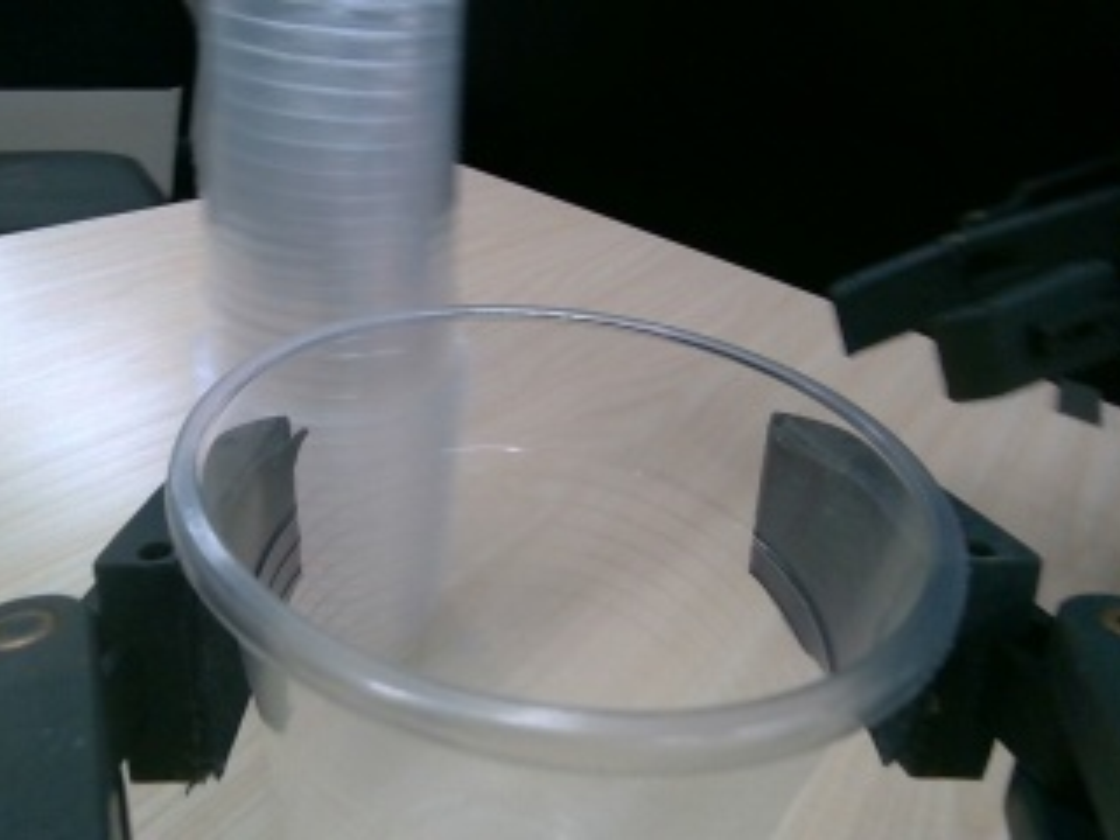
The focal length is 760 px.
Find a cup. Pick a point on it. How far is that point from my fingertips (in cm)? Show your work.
Where the fingertips would meet: at (520, 470), depth ≈ 11.4 cm
Cup: at (551, 670), depth ≈ 21.0 cm
Forward = object depth − fingertip depth = 21.0 − 11.4 = 9.6 cm
Right of the fingertips ≈ 1.7 cm
Down from the fingertips ≈ 6.1 cm
Distance = √(forward² + right² + down²) = √(9.6² + 1.7² + 6.1²) = 11.5 cm
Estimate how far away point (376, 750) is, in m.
0.061
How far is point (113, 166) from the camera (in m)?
1.252
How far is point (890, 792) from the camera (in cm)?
21.1
